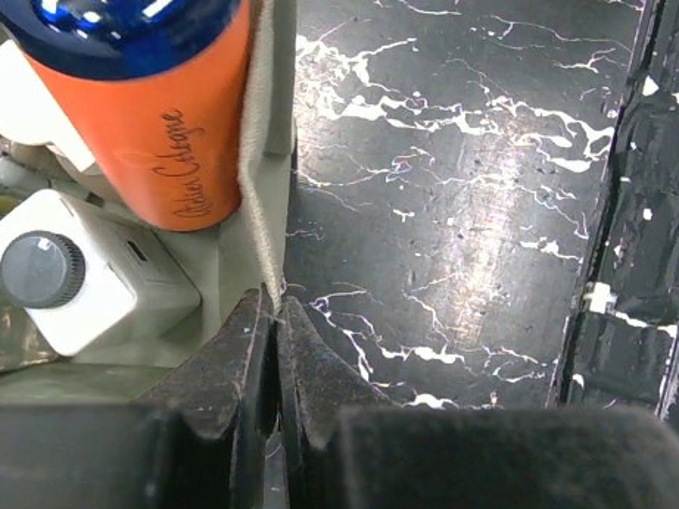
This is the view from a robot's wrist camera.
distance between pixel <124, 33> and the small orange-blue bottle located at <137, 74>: 0.010 meters
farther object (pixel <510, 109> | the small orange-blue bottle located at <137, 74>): pixel <510, 109>
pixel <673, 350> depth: 0.428 meters
